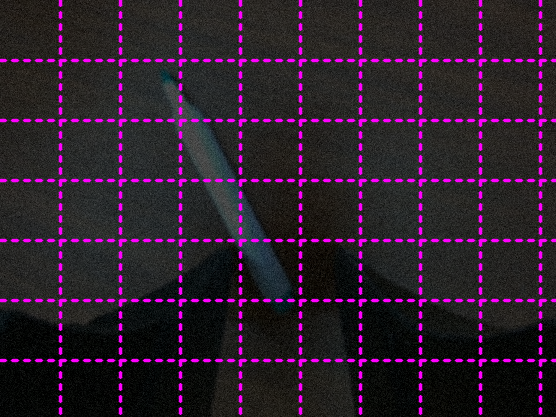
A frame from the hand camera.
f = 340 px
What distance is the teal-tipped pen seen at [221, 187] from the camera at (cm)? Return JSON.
{"answer_cm": 14.2}

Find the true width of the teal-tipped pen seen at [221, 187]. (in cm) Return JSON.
{"answer_cm": 1.3}

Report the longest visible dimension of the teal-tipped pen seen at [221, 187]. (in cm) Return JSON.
{"answer_cm": 11.3}

